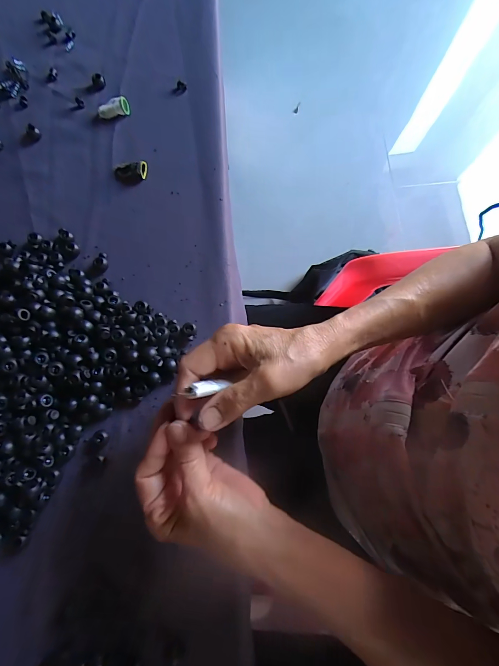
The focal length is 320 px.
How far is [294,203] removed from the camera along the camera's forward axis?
44.15 inches

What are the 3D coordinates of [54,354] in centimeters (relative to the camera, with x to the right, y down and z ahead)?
(-19.1, 2.1, 31.3)

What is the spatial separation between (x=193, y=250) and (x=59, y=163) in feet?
0.664

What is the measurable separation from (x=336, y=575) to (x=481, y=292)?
0.861ft

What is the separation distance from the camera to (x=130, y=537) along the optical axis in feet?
1.007

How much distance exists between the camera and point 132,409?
1.069ft

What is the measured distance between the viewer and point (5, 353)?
0.983 ft

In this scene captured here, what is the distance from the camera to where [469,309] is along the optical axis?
0.965 feet

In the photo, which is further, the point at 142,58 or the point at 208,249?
the point at 142,58

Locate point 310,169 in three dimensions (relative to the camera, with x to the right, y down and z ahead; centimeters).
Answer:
(23.6, -63.5, 124.6)

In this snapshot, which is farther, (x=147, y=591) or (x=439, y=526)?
(x=147, y=591)

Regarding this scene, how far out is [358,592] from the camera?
9.02 inches

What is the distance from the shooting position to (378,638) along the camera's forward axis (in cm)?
21.9

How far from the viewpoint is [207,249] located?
1.187 ft

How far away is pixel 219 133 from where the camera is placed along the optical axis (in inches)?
15.28

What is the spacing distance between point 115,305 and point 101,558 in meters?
0.241

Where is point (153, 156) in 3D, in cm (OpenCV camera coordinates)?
(-11.4, -21.1, 38.3)

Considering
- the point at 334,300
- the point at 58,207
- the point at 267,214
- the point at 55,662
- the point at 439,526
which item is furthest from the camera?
the point at 267,214

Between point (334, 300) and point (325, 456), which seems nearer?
point (325, 456)

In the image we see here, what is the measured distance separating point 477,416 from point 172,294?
291mm

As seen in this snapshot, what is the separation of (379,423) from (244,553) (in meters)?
0.153

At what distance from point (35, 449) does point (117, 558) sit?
12.9cm

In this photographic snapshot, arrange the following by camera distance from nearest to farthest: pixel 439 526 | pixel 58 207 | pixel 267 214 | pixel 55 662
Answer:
pixel 439 526 < pixel 55 662 < pixel 58 207 < pixel 267 214
